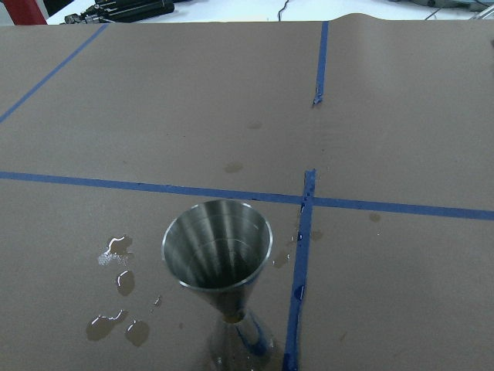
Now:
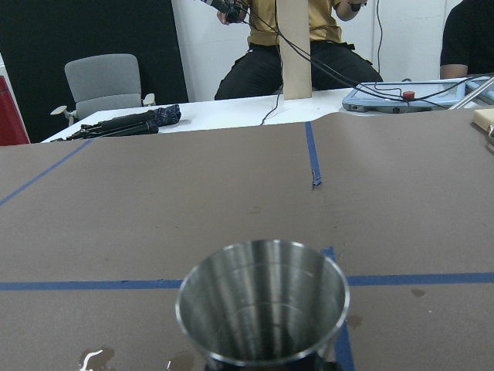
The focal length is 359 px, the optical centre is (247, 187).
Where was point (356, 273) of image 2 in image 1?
[329, 195]
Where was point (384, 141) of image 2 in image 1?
[397, 55]
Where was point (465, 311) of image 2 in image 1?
[406, 237]
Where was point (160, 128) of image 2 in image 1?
[176, 5]
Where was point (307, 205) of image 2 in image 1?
[303, 125]
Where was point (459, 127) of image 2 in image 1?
[478, 44]
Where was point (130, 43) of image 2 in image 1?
out of view
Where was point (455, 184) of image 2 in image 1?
[446, 115]
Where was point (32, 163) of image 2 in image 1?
[50, 50]
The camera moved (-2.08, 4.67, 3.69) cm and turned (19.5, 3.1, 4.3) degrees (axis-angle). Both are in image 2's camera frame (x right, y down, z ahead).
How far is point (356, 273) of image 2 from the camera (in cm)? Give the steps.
In image 1: (329, 195)
Lens distortion: small
Corrected for the turn = (329, 195) rotated by (-19.5, -3.1, -4.3) degrees = (318, 316)
Parallax in y = 316 - 273 = 43 px
Pixels from centre = 316 - 187 = 129 px
Depth = (focal length × move down - pixels from centre × move ahead) / parallax = (359 × 4.67 - 129 × 3.69) / 43 = (1676.53 - 476.01) / 43 = 1200.52 / 43 = 27.9 cm
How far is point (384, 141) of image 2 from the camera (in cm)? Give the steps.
In image 1: (397, 55)
Lens distortion: small
Corrected for the turn = (397, 55) rotated by (-19.5, -3.1, -4.3) degrees = (361, 175)
Parallax in y = 175 - 141 = 34 px
Pixels from centre = 175 - 187 = -12 px
Depth = (focal length × move down - pixels from centre × move ahead) / parallax = (359 × 4.67 - (-12) × 3.69) / 34 = (1676.53 - (-44.28)) / 34 = 1720.81 / 34 = 50.6 cm
